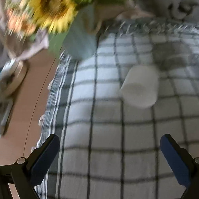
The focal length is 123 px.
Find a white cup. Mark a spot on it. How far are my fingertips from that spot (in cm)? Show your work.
Where the fingertips would meet: at (109, 132), depth ≈ 13.1 cm
White cup: at (141, 86), depth ≈ 19.6 cm
Forward = object depth − fingertip depth = 19.6 − 13.1 = 6.5 cm
Right of the fingertips ≈ 5.2 cm
Down from the fingertips ≈ -5.7 cm
Distance = √(forward² + right² + down²) = √(6.5² + 5.2² + (-5.7)²) = 10.1 cm
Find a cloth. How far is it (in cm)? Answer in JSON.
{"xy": [111, 144], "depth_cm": 21.2}
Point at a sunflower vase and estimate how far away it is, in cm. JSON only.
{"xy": [79, 33], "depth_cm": 26.8}
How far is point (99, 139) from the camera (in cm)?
22.0
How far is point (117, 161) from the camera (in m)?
0.194
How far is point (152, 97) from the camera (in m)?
0.204
